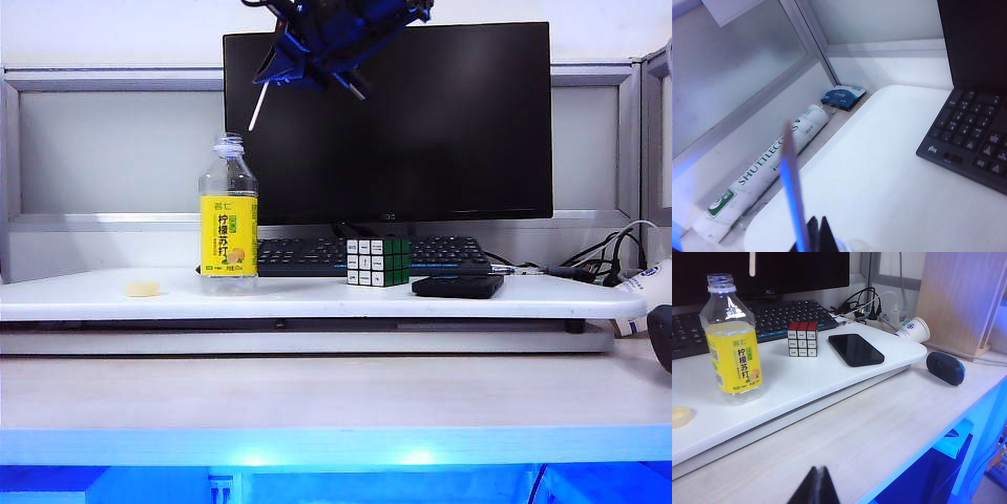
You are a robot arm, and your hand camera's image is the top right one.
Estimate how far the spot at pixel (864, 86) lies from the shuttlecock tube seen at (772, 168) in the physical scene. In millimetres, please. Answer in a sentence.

The straight-line distance between the shuttlecock tube seen at (772, 168) and the spot at pixel (864, 86) is 341 mm.

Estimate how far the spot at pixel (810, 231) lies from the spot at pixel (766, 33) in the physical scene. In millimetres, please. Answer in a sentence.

The straight-line distance between the spot at pixel (766, 33) and the spot at pixel (810, 231) is 641 mm.

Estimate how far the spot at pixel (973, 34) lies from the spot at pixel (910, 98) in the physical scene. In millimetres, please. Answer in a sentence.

The straight-line distance between the spot at pixel (910, 98) and the spot at pixel (973, 34) is 235 mm.

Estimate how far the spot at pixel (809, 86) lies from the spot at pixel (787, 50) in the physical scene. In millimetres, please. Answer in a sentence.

The straight-line distance between the spot at pixel (787, 50) and the spot at pixel (809, 86) is 118 mm.

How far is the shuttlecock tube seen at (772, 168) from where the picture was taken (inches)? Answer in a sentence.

The shuttlecock tube seen at (772, 168) has a depth from the camera of 22.2 in.

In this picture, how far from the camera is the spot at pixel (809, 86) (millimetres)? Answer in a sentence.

The distance from the camera to the spot at pixel (809, 86) is 722 mm.

